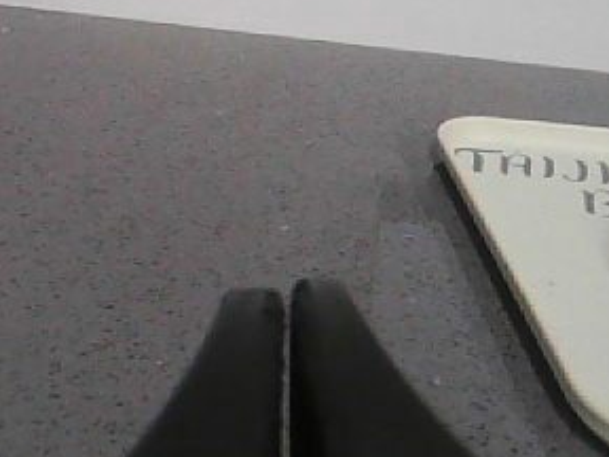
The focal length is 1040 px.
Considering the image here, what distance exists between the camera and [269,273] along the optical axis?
0.394 meters

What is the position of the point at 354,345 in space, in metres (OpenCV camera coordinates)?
(0.005, 0.011, 0.101)

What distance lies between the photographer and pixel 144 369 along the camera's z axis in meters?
0.329

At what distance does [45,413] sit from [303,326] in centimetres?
21.4

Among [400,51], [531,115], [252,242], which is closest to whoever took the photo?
[252,242]

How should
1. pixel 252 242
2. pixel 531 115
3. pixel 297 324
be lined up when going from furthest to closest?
pixel 531 115 → pixel 252 242 → pixel 297 324

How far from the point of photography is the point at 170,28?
662 mm

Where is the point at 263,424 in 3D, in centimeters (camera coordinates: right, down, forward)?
(-0.3, 1.6, 8.8)

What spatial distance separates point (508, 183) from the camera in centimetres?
50.4

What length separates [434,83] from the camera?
0.641 m

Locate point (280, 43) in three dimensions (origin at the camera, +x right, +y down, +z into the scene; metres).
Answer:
(-0.016, -0.120, 0.670)

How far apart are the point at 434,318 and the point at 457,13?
1.176 feet

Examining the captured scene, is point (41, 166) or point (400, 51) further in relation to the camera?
point (400, 51)

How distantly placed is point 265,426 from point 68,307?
276mm

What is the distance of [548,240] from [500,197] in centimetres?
4.1

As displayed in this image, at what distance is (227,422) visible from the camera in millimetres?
88

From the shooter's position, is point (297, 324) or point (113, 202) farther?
point (113, 202)

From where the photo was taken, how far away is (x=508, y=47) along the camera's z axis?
0.705 meters

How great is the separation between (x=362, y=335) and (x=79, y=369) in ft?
0.768

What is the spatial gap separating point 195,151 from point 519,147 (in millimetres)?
174

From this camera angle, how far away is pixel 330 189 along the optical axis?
0.472 m

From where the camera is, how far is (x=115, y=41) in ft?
2.034

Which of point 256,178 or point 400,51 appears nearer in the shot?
point 256,178
